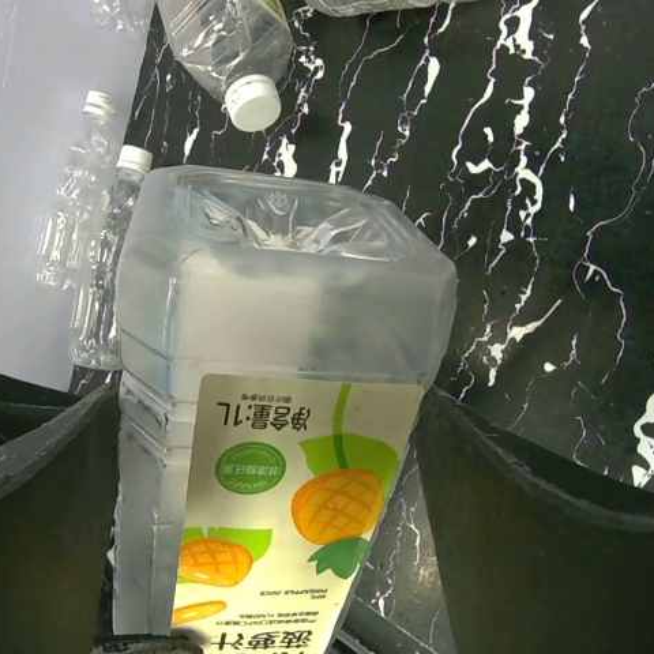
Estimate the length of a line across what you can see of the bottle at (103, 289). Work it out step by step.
Physical span: about 23.7 cm
Edges: (92, 367), (126, 146)
Apparent span = sqrt((126 - 92)^2 + (367 - 146)^2) = 224 px
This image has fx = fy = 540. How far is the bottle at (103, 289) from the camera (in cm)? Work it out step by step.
Depth = focal length * physical span / apparent span = 540 * 23.7 / 224 = 57.1 cm
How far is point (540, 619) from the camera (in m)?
0.077
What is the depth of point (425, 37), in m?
0.366
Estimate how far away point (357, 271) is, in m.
0.117
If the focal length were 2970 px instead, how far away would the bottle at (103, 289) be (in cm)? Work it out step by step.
Depth = focal length * physical span / apparent span = 2970 * 23.7 / 224 = 314.2 cm
